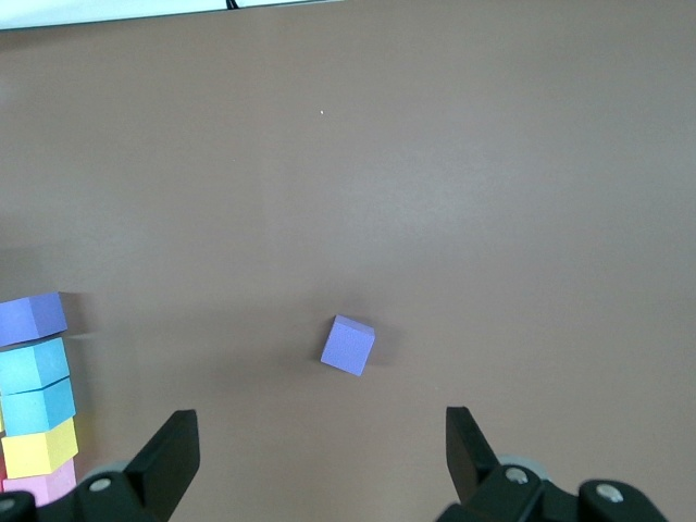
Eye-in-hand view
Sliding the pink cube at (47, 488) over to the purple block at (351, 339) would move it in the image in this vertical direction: up.
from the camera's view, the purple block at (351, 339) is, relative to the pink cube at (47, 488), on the right.
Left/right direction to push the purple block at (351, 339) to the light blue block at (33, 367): left.
